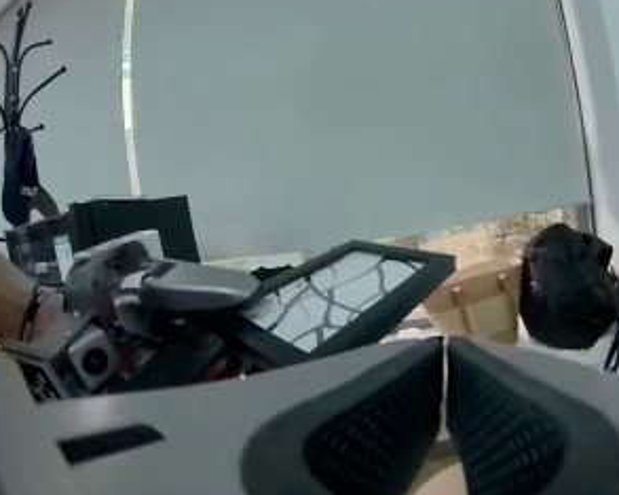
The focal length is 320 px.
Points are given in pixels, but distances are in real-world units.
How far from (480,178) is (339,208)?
0.48 meters

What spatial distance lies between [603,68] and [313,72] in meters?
0.94

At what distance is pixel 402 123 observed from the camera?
94.0 centimetres

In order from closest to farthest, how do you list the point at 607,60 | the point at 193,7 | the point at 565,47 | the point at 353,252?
the point at 353,252 → the point at 607,60 → the point at 565,47 → the point at 193,7

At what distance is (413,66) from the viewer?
87.9 cm

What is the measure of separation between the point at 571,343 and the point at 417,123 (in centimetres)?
84.1

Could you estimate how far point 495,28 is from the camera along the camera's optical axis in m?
0.74

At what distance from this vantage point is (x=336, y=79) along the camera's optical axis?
3.212 ft

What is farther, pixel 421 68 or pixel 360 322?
pixel 421 68

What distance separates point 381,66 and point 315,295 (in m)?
0.94

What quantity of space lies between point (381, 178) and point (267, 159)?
1.333ft

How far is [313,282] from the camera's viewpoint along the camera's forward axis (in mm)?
258

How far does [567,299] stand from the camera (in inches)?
24.97

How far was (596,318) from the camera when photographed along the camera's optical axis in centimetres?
62.9

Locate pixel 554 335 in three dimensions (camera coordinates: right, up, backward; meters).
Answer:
(0.655, -0.291, -0.729)

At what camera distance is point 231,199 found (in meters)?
1.22

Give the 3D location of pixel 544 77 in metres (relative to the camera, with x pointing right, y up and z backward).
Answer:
(0.722, 0.543, -0.728)

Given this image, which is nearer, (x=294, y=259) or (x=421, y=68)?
(x=421, y=68)

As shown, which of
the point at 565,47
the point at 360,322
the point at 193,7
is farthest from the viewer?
the point at 193,7

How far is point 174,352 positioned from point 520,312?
935 millimetres

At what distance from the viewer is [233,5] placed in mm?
1049

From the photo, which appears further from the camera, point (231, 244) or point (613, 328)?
point (231, 244)

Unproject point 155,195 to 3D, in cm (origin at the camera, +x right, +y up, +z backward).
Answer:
(-63.1, 18.4, -135.0)
